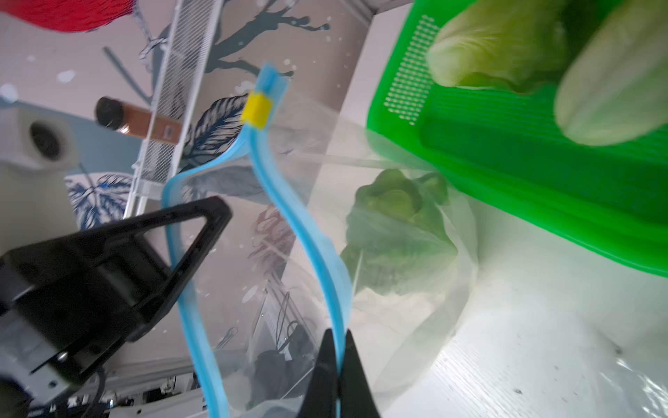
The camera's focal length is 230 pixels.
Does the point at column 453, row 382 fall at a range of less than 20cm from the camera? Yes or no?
no

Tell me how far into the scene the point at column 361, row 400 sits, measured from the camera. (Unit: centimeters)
6.1cm

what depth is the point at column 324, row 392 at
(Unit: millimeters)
64mm

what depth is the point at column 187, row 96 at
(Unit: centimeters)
45.2cm

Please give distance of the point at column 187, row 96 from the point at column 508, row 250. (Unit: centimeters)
58.1cm

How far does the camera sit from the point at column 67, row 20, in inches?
14.8in

